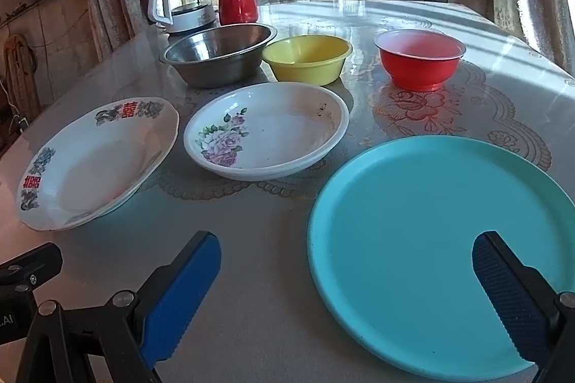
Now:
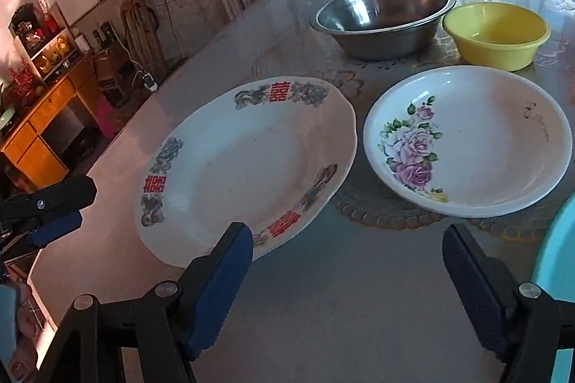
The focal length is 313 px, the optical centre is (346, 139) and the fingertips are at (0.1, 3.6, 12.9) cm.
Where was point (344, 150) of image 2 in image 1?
[167, 141]
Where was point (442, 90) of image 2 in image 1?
[253, 102]
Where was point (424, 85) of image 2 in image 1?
[237, 99]
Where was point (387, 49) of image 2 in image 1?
[217, 77]
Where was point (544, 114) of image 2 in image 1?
[332, 110]
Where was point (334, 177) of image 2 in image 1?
[157, 158]
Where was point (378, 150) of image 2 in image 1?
[195, 144]
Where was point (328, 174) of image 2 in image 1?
[153, 158]
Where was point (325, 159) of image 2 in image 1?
[155, 152]
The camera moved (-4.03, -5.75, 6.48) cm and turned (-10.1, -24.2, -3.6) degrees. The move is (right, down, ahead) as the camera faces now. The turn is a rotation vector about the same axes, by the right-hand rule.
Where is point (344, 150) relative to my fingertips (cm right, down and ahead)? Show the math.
Match in image 1: (167, 141)
Lens distortion: large, but it mostly cancels out here
With the camera's turn undone = (167, 141) rotated by (10.1, 24.2, 3.6) degrees = (316, 82)
Disparity in y = 82 - 150 = -68 px
Pixels from centre = 82 - 139 = -57 px
Depth = (focal length × move down - pixels from centre × move ahead) / disparity = (313 × (-5.75) - (-57) × 6.48) / (-68) = (-1799.75 - (-369.36)) / (-68) = -1430.39 / (-68) = 21.0 cm
Right of the camera = (x - centre x) × depth / focal length = (344 - 346) × 21.0 / 313 = -0.1 cm
Down from the camera = (y - centre y) × depth / focal length = (150 - 139) × 21.0 / 313 = 0.7 cm
Offset = (right, down, depth) - fingertips = (-0.1, 0.7, 21.0) - (0.1, 3.6, 12.9) = (-0.2, -2.9, 8.1) cm
Between the fingers? no
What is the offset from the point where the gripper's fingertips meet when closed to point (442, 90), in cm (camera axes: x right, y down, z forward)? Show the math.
Match in image 1: (253, 102)
Lens distortion: too large to triangulate
Depth ≈ 26.5 cm
Right of the camera ≈ 8.5 cm
Down from the camera ≈ -4.4 cm
Offset = (right, down, depth) - fingertips = (8.5, -4.4, 26.5) - (0.1, 3.6, 12.9) = (8.4, -8.0, 13.6) cm
Between the fingers? no
